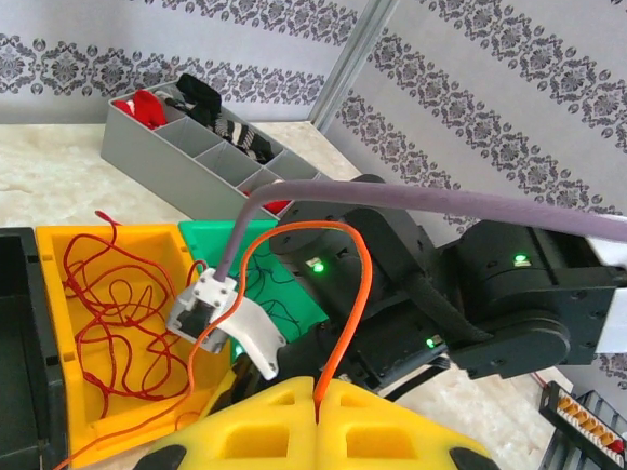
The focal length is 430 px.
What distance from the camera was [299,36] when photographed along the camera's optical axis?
74.9 centimetres

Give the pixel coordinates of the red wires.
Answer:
[110, 292]

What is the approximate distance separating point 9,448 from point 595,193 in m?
0.765

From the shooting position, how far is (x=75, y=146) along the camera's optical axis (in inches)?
21.34

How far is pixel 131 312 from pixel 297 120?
0.624 metres

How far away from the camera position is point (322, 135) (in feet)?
3.001

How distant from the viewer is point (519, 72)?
2.238ft

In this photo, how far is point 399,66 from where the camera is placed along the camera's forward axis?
0.812 metres

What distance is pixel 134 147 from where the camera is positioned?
1.713 feet

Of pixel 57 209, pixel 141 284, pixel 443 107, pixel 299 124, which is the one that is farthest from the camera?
pixel 299 124

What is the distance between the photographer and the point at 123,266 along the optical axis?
0.396 meters

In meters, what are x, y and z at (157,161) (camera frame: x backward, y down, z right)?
(-0.520, -0.089, -0.191)

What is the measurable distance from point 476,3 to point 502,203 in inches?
28.44

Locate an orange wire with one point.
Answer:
(358, 313)

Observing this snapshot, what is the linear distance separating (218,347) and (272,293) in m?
0.216

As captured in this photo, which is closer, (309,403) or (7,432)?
(309,403)

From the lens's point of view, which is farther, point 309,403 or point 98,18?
point 98,18

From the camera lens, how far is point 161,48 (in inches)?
23.41

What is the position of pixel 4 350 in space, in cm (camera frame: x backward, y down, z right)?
(-33.5, 9.3, -24.7)
